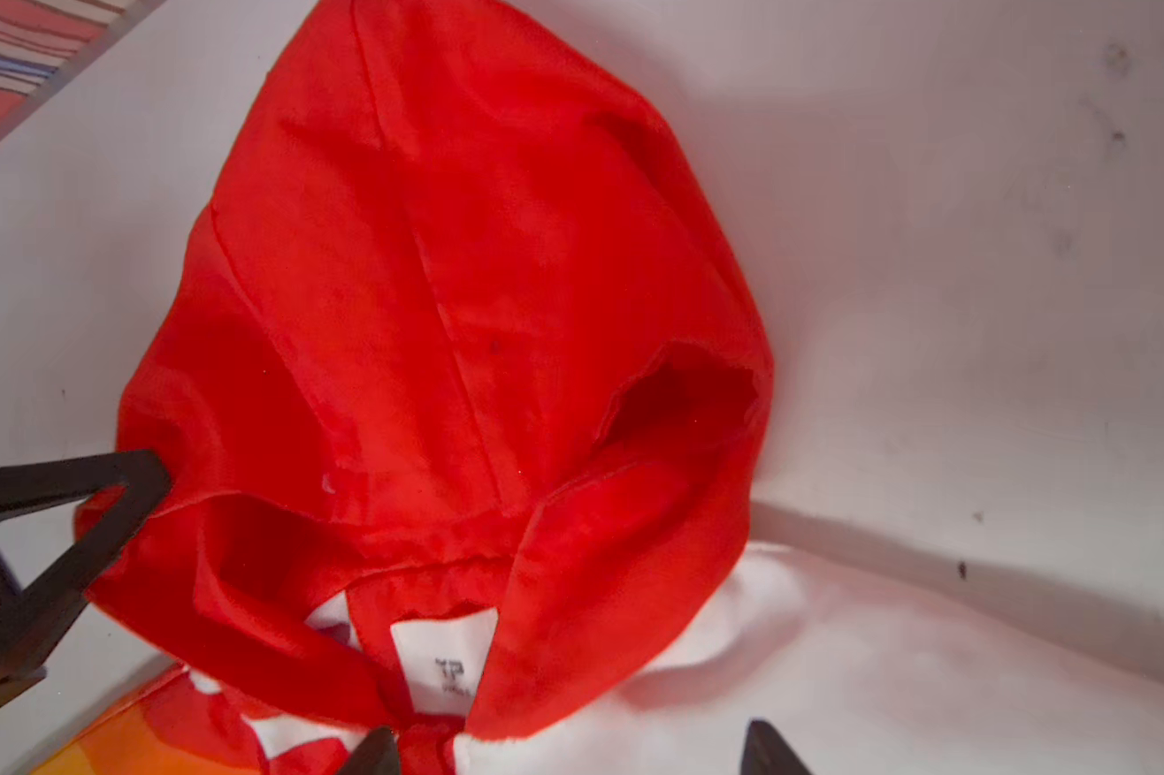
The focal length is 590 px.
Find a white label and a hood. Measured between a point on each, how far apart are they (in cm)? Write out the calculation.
White label: pixel (440, 649), depth ≈ 20.3 cm
Hood: pixel (446, 394), depth ≈ 19.8 cm
Gap across the image ≈ 8.1 cm
Depth gap = 20.3 - 19.8 = 0.5 cm
Total distance = √(gap across the image² + depth gap²) = √(8.1² + 0.5²) = 8.1 cm
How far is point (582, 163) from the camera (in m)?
0.18
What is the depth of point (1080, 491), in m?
0.13
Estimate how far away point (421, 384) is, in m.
0.20
